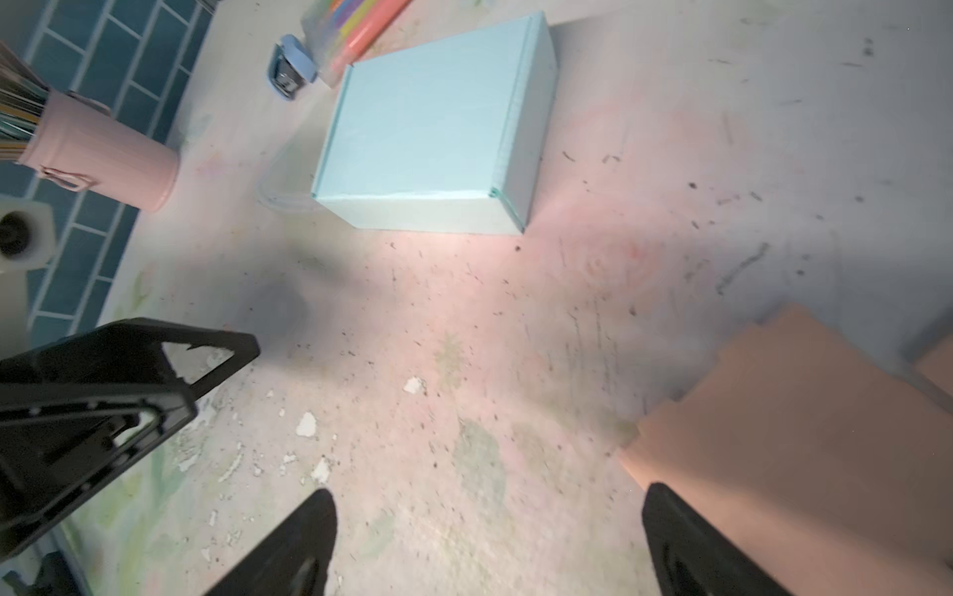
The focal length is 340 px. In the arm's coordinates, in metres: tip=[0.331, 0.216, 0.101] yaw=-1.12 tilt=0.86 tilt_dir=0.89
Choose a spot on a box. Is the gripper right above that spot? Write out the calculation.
Box: pixel (432, 154)
Where the gripper would land: (559, 464)
Offset right in the image ≈ -0.053 m
Offset up in the image ≈ 0.162 m
Image right, in the arm's axes = (cos(yaw), sin(yaw)) = (cos(-1.12), sin(-1.12)) = (0.436, -0.900)
Image up, in the arm's axes = (-sin(yaw), cos(yaw)) = (0.900, 0.436)
Move = offset right × image right + offset up × image up = -0.053 × (0.436, -0.900) + 0.162 × (0.900, 0.436) = (0.123, 0.118) m
Target = tip + move = (0.331, 0.216) + (0.123, 0.118) = (0.454, 0.334) m
Distance to move = √(0.123² + 0.118²) = 0.170 m
Lined up (within 0.02 m)? 0.170 ≥ 0.02, so no
